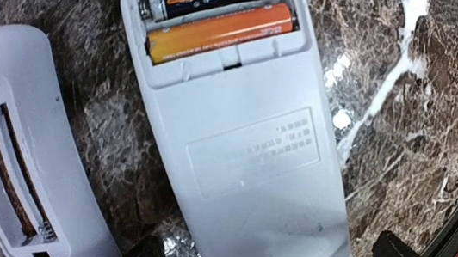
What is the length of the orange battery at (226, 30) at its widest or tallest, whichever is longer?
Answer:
4.3 cm
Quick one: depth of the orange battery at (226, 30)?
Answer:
8.2 cm
